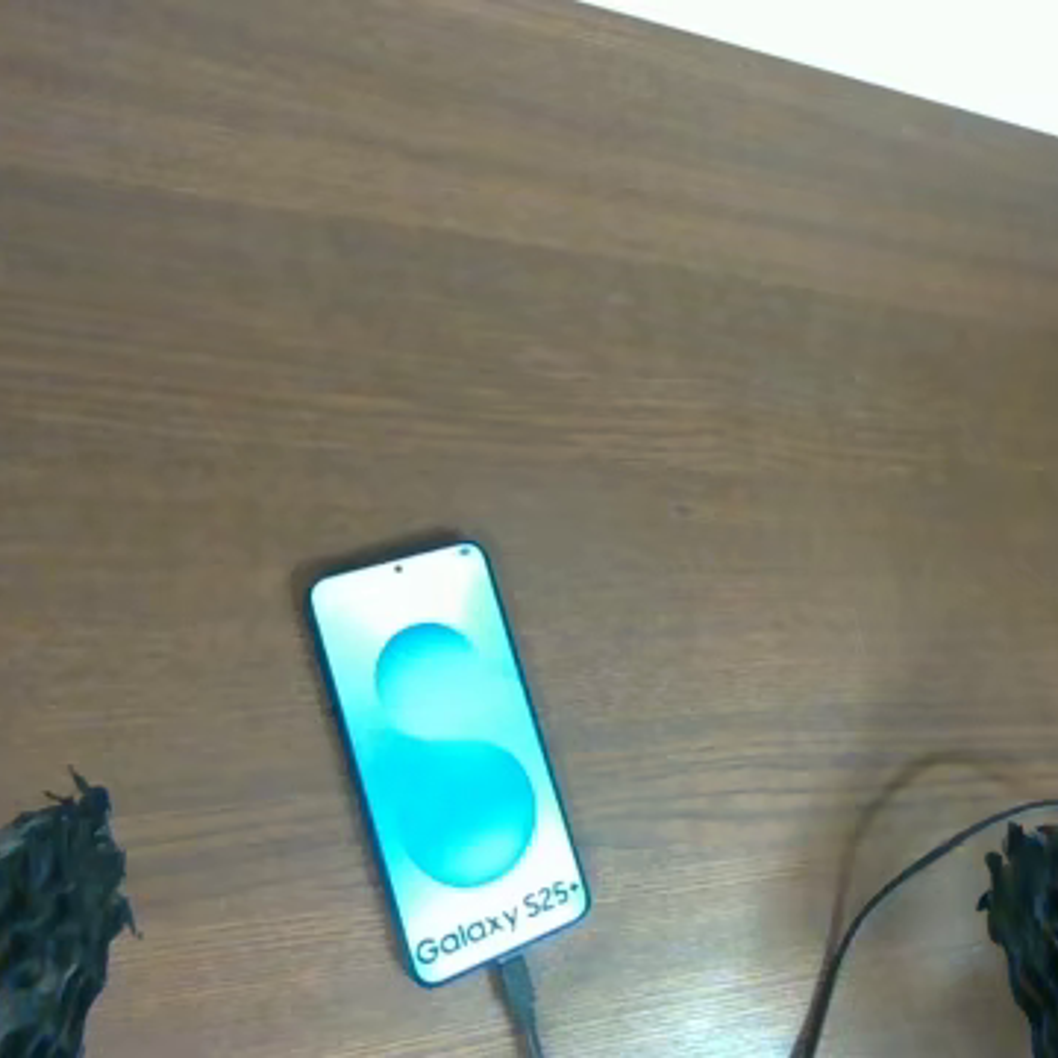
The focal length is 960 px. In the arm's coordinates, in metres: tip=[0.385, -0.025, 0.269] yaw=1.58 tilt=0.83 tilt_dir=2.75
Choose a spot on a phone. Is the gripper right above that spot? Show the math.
Phone: pixel (486, 880)
Going straight down, the gripper lands at: (261, 827)
Gap right in the image: about 0.084 m
Gap up in the image: about -0.019 m
Image right, in the arm's axes = (cos(yaw), sin(yaw)) = (cos(1.58), sin(1.58)) = (-0.009, 1.000)
Image up, in the arm's axes = (-sin(yaw), cos(yaw)) = (-1.000, -0.009)
Move = gap right * image right + gap up * image up = 0.084 * (-0.009, 1.000) + (-0.019) * (-1.000, -0.009) = (0.018, 0.084) m
New position = tip + move = (0.385, -0.025) + (0.018, 0.084) = (0.403, 0.059) m
Length of the move = sqrt(0.018^2 + 0.084^2) = 0.086 m
Lined up (within 0.02 m)? 0.086 >= 0.02, so no
